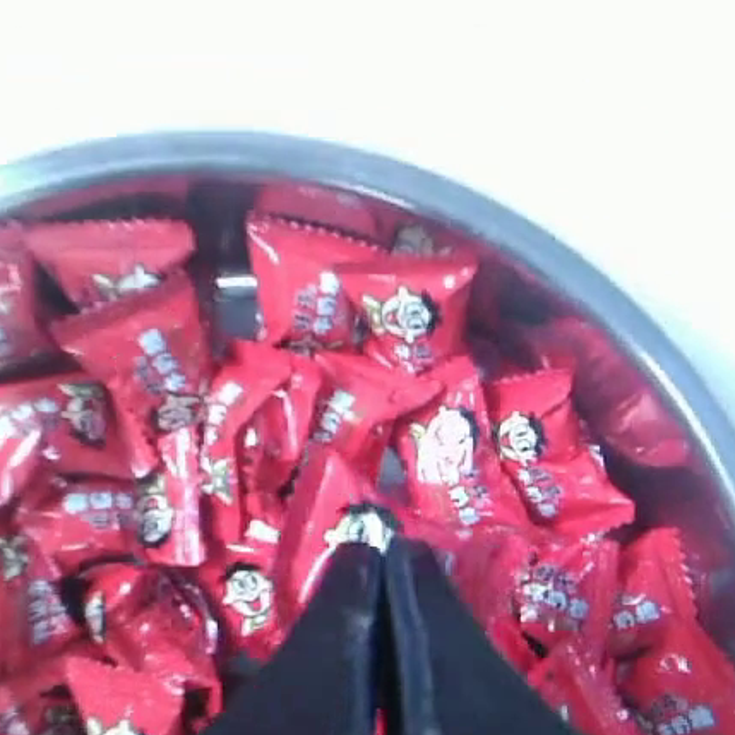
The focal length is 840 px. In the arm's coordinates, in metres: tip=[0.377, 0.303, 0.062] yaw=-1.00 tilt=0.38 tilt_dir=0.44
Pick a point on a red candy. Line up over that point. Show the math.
Red candy: at (103, 261)
Spot straight below the gripper: (368, 537)
Gap right in the image ~ -0.052 m
Gap up in the image ~ 0.054 m
Image right, in the arm's axes = (cos(yaw), sin(yaw)) = (cos(-1.00), sin(-1.00)) = (0.540, -0.841)
Image up, in the arm's axes = (-sin(yaw), cos(yaw)) = (0.841, 0.540)
Move = gap right * image right + gap up * image up = -0.052 * (0.540, -0.841) + 0.054 * (0.841, 0.540) = (0.017, 0.073) m
Target = tip + move = (0.377, 0.303) + (0.017, 0.073) = (0.394, 0.376) m
Distance to move = sqrt(0.017**2 + 0.073**2) = 0.075 m
Lined up before moving (within 0.02 m)? 0.075 >= 0.02, so no
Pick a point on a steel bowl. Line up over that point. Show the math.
Steel bowl: at (125, 172)
Spot straight below the gripper: (368, 537)
Gap right in the image ~ -0.046 m
Gap up in the image ~ 0.069 m
Image right, in the arm's axes = (cos(yaw), sin(yaw)) = (cos(-1.00), sin(-1.00)) = (0.540, -0.841)
Image up, in the arm's axes = (-sin(yaw), cos(yaw)) = (0.841, 0.540)
Move = gap right * image right + gap up * image up = -0.046 * (0.540, -0.841) + 0.069 * (0.841, 0.540) = (0.033, 0.076) m
Target = tip + move = (0.377, 0.303) + (0.033, 0.076) = (0.410, 0.379) m
Distance to move = sqrt(0.033**2 + 0.076**2) = 0.083 m
Lined up before moving (within 0.02 m)? 0.083 >= 0.02, so no
